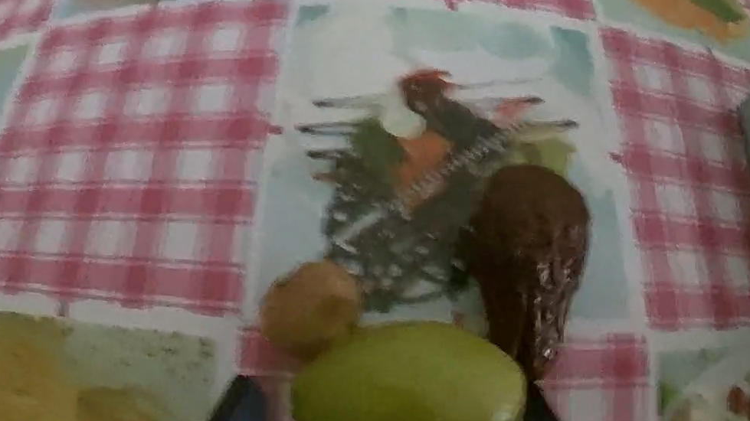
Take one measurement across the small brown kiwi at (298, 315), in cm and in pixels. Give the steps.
Actual size ≈ 2.7 cm
Opposite edges: (265, 339), (354, 278)
Size in the image = √((354 − 265)² + (339 − 278)²) = 108 px
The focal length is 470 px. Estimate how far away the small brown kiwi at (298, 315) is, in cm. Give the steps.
Depth = focal length × actual size / size in the image = 470 × 2.7 / 108 = 11.8 cm
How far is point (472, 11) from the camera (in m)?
0.16
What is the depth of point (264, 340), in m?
0.13
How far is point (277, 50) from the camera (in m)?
0.15
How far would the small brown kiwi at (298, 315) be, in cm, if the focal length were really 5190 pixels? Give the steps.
Depth = focal length × actual size / size in the image = 5190 × 2.7 / 108 = 129.8 cm
